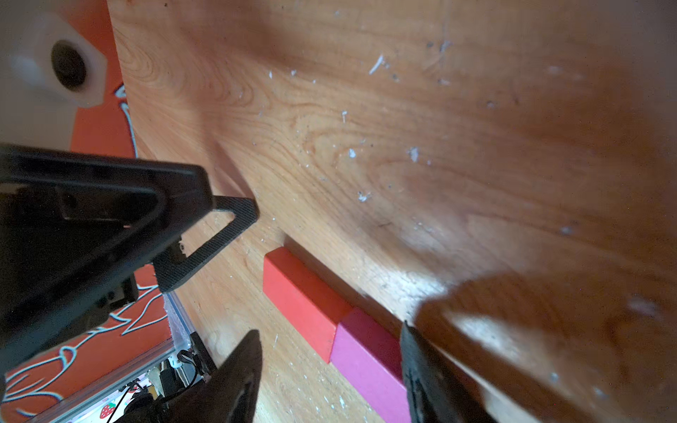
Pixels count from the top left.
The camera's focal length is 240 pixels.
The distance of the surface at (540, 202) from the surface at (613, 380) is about 48 millimeters.
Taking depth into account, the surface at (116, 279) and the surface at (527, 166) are 129 millimeters apart.
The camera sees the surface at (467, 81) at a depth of 71 millimeters.
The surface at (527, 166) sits 66 millimeters from the camera.
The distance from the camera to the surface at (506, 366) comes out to 82 millimeters.
